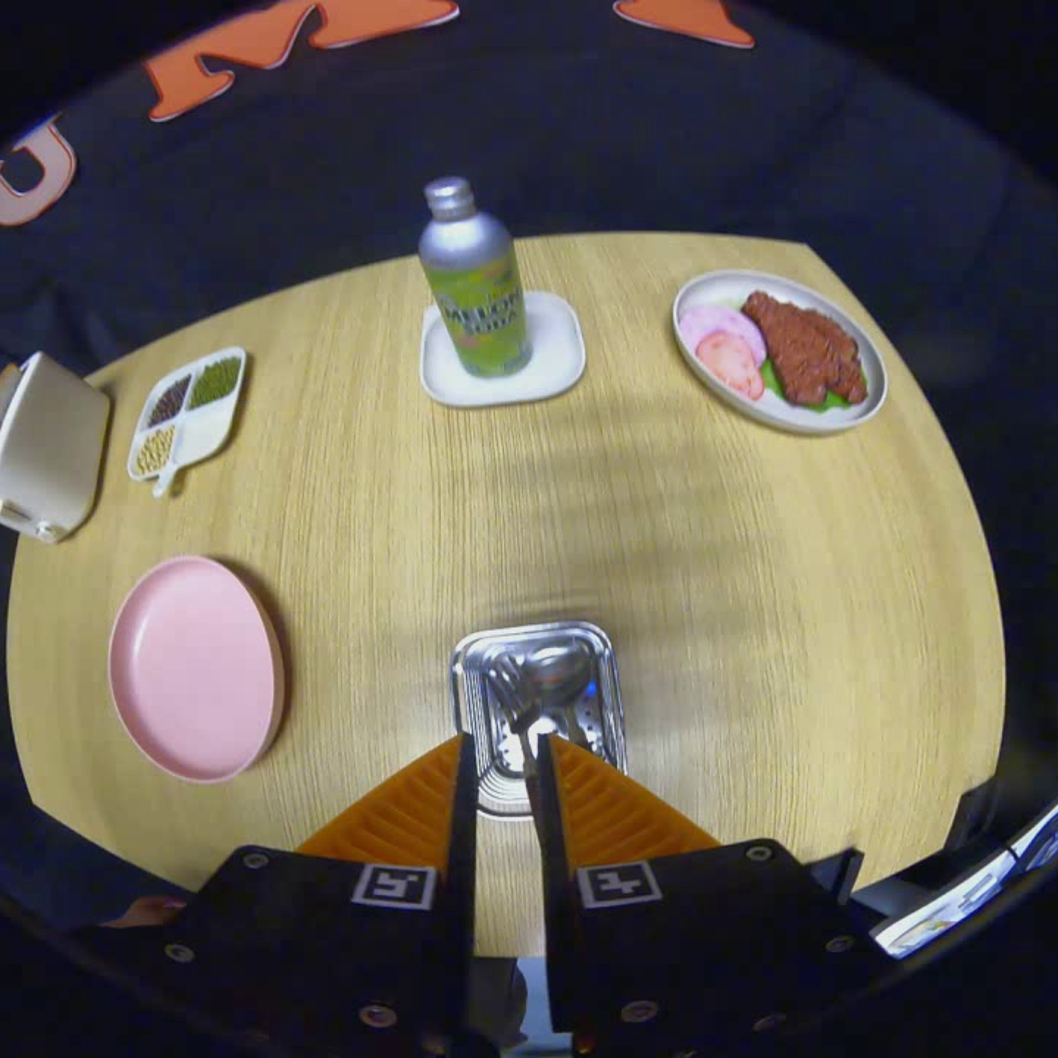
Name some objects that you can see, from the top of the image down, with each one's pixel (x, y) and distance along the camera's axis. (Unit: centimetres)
1. green soda bottle: [468, 259]; 24.1 cm
2. white divided dish: [729, 288]; 35.8 cm
3. brown fried meat: [811, 354]; 31.1 cm
4. white divided dish: [557, 362]; 37.6 cm
5. white divided dish: [202, 431]; 40.6 cm
6. pink plate: [196, 679]; 32.8 cm
7. silver metal tray: [591, 714]; 28.3 cm

